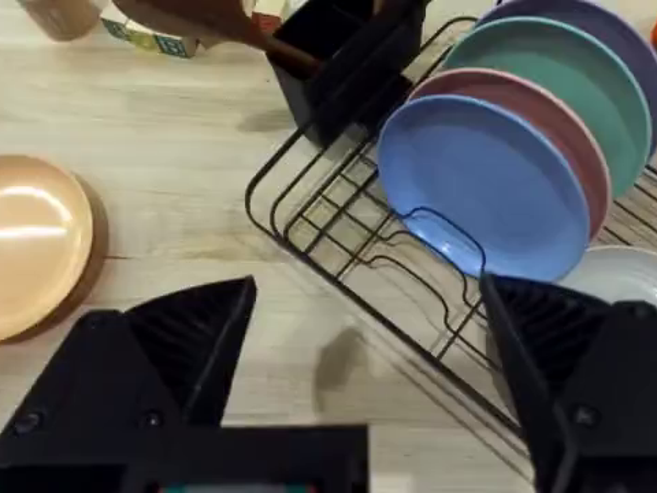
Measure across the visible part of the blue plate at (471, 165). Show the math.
Actual size ≈ 17.2 cm
Opposite edges: (391, 118), (578, 259)
Size in the image = √((578 − 391)² + (259 − 118)²) = 234 px
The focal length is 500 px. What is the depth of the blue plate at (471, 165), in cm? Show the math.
Distance = focal length × actual size ÷ size in the image = 500 × 17.2 ÷ 234 = 36.8 cm
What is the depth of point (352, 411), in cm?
42.0
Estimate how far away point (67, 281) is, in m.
0.454
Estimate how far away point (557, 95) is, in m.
0.386
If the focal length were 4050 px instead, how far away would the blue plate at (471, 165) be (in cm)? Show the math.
Distance = focal length × actual size ÷ size in the image = 4050 × 17.2 ÷ 234 = 297.7 cm
